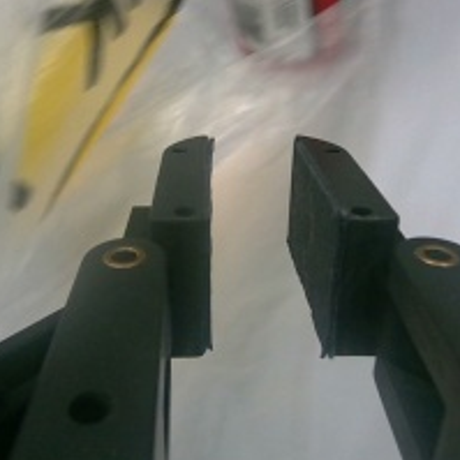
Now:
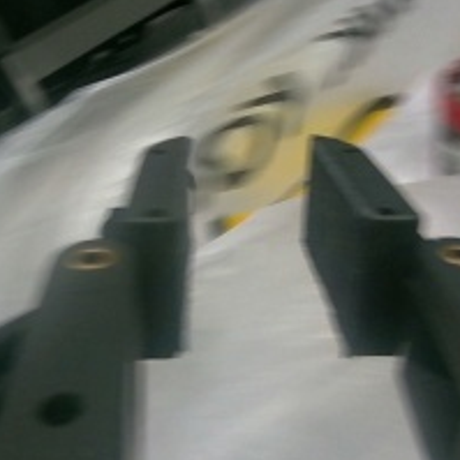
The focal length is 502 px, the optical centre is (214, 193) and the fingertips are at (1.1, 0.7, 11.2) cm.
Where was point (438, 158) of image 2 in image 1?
[233, 13]
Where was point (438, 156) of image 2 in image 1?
[233, 10]
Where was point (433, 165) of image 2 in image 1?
[234, 31]
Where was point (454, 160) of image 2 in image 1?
[250, 11]
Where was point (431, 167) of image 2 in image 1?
[235, 37]
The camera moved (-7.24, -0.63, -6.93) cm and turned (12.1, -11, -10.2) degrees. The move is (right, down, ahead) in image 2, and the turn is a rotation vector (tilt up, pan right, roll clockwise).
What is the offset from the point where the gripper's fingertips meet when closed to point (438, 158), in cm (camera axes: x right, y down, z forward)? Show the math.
Match in image 1: (233, 13)
Lens distortion: small
With the camera's turn undone = (233, 13) rotated by (-12.1, 11, 10.2) degrees = (350, 136)
Parallax in x = 350 - 438 = -88 px
Pixels from centre = 350 - 214 = 136 px
Depth = (focal length * move right - pixels from centre * move ahead) / parallax = (502 * (-7.24) - 136 * (-6.93)) / (-88) = (-3634.48 - (-942.48)) / (-88) = -2692 / (-88) = 30.6 cm
Right of the camera = (x - centre x) * depth / focal length = (438 - 214) * 30.6 / 502 = 13.7 cm
Down from the camera = (y - centre y) * depth / focal length = (158 - 193) * 30.6 / 502 = -2.1 cm
From the fingertips = (right, down, depth) - fingertips = (13.7, -2.1, 30.6) - (1.1, 0.7, 11.2) = (12.6, -2.8, 19.4) cm
Is that point where the fingertips would close? no
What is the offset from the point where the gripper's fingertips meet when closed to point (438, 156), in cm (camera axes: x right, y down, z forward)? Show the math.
Match in image 1: (233, 10)
Lens distortion: small
With the camera's turn undone = (233, 10) rotated by (-12.1, 11, 10.2) degrees = (350, 134)
Parallax in x = 350 - 438 = -88 px
Pixels from centre = 350 - 214 = 136 px
Depth = (focal length * move right - pixels from centre * move ahead) / parallax = (502 * (-7.24) - 136 * (-6.93)) / (-88) = (-3634.48 - (-942.48)) / (-88) = -2692 / (-88) = 30.6 cm
Right of the camera = (x - centre x) * depth / focal length = (438 - 214) * 30.6 / 502 = 13.7 cm
Down from the camera = (y - centre y) * depth / focal length = (156 - 193) * 30.6 / 502 = -2.3 cm
From the fingertips = (right, down, depth) - fingertips = (13.7, -2.3, 30.6) - (1.1, 0.7, 11.2) = (12.6, -3.0, 19.4) cm
Is that point where the fingertips would close? no
